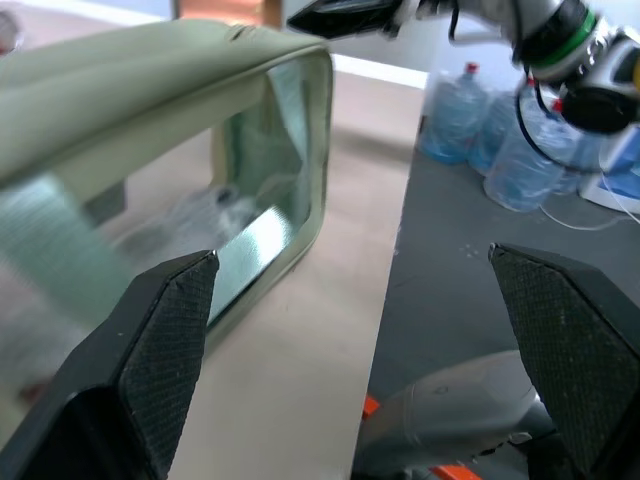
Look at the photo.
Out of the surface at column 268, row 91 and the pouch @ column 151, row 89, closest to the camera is the pouch @ column 151, row 89.
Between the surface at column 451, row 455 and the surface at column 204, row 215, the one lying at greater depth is the surface at column 451, row 455.
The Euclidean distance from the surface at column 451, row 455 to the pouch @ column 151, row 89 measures 17.3 inches.
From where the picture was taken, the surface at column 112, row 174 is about 5.7 inches away.
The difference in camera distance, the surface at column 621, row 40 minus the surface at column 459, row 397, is -3.1 inches.
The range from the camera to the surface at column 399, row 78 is 25.6 inches.
